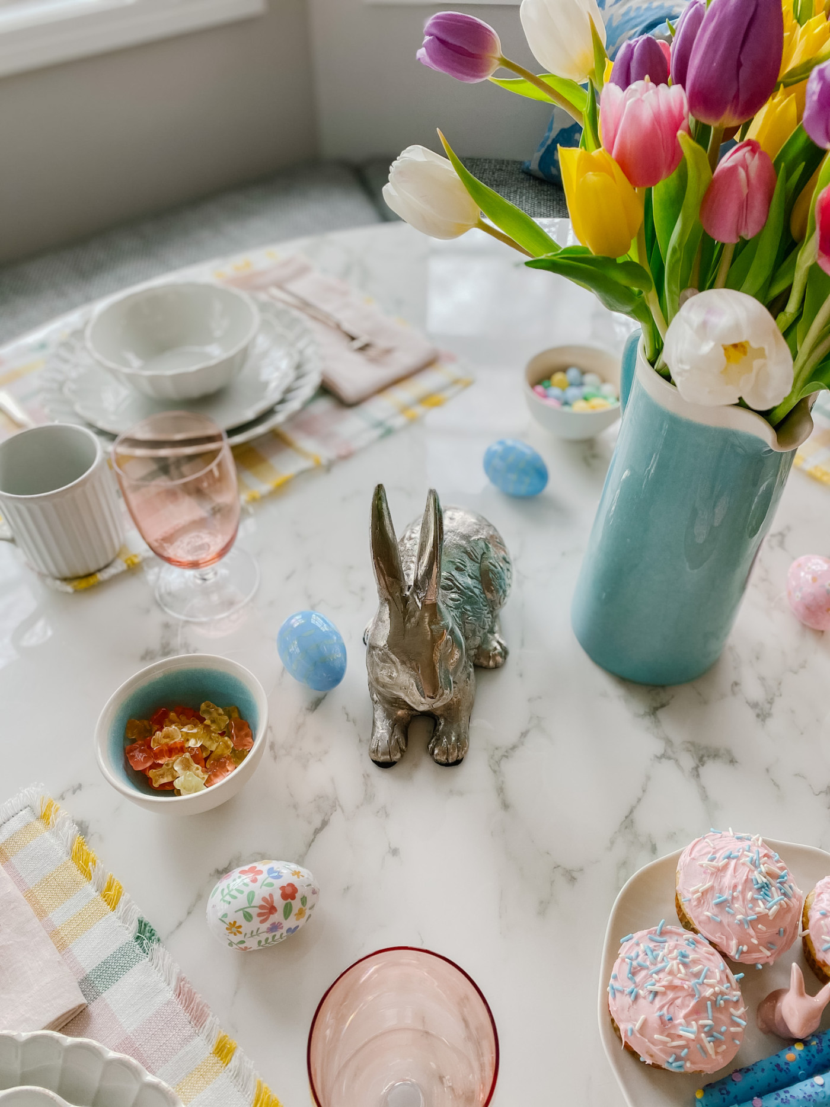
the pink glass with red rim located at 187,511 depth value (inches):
30.8
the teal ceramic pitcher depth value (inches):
25.7
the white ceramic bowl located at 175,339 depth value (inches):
39.1
